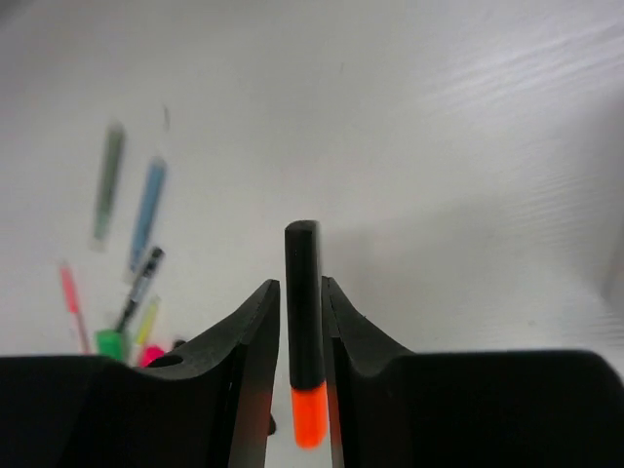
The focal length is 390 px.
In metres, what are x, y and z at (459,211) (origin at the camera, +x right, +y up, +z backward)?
(0.090, 0.016, -0.236)

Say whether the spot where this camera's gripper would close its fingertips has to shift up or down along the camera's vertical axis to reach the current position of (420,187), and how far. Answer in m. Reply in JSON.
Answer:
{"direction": "up", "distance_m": 0.050}

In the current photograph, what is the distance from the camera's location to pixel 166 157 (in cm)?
30.9

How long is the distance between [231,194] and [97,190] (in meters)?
0.142

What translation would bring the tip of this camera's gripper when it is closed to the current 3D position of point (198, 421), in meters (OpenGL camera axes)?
(-0.011, -0.007, 0.096)

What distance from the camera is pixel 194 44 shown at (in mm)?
280

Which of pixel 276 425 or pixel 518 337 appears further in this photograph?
pixel 276 425

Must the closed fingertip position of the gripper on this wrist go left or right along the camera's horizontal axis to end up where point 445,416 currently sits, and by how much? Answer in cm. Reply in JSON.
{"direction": "right", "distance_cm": 1.6}

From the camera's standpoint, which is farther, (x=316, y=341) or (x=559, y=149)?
(x=559, y=149)

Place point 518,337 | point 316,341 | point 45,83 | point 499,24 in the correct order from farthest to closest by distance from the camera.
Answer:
point 45,83 > point 518,337 > point 499,24 > point 316,341

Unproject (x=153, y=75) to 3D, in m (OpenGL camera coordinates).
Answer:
(-0.125, 0.126, -0.298)

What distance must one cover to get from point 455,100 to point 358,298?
0.142 m

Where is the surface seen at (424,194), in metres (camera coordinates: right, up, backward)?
(0.070, 0.027, -0.242)

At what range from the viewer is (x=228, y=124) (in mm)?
282

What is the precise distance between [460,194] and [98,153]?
11.79 inches

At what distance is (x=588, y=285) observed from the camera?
8.60 inches

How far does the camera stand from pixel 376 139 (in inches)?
9.67

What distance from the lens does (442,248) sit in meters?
0.244

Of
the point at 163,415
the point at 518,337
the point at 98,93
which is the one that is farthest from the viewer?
the point at 98,93

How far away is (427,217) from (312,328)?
12.7 cm

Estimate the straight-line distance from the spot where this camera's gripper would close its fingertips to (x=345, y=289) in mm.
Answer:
129

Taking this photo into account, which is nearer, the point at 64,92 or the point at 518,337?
the point at 518,337

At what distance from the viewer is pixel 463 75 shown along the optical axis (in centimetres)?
22.0

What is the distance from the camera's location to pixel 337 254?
0.271 metres

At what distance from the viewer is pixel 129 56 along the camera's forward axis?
0.994ft

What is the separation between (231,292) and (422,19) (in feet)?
0.767

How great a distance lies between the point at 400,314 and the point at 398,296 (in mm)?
13
